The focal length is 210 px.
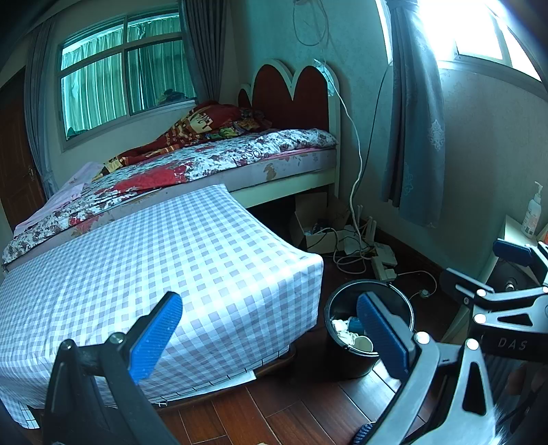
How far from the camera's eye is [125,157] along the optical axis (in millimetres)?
1189

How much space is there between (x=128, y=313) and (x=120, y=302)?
0.040 metres

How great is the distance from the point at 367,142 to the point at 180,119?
1.655 m

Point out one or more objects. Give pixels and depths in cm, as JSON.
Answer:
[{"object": "checked cover", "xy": [154, 260], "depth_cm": 38.8}]

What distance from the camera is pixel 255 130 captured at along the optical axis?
4.820ft

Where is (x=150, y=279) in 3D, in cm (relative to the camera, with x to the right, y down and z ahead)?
(-21.5, 8.5, 33.9)

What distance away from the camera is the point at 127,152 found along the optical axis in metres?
1.382

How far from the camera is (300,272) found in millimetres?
335

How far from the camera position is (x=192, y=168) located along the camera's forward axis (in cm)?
75.9

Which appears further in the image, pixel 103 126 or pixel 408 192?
pixel 103 126

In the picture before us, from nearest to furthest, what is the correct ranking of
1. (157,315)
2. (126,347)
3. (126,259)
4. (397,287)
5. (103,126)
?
(126,347) < (157,315) < (126,259) < (397,287) < (103,126)

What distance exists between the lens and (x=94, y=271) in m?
0.371

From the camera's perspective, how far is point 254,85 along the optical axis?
1.511m

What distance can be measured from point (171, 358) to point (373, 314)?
31.1 centimetres

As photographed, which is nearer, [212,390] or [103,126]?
[212,390]

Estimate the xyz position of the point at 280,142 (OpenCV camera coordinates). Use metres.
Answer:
(0.061, -0.420, 0.914)

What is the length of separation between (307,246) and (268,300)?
68.4 centimetres

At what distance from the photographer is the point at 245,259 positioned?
35.9cm
